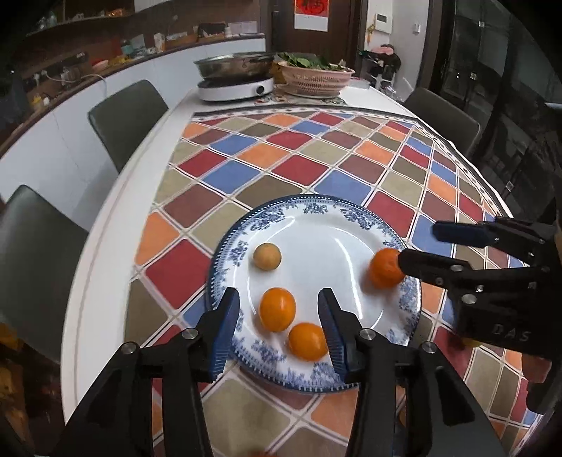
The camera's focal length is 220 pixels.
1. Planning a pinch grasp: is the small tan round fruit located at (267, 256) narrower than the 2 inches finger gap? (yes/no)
Yes
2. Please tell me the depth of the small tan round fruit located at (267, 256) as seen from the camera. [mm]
About 207 millimetres
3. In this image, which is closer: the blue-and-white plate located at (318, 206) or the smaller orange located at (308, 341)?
The smaller orange
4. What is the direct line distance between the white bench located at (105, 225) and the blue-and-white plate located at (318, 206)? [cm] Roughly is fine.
About 33 centimetres
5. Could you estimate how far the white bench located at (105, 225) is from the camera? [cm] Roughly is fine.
About 26 centimetres
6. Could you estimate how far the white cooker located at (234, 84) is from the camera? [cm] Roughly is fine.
About 50 centimetres
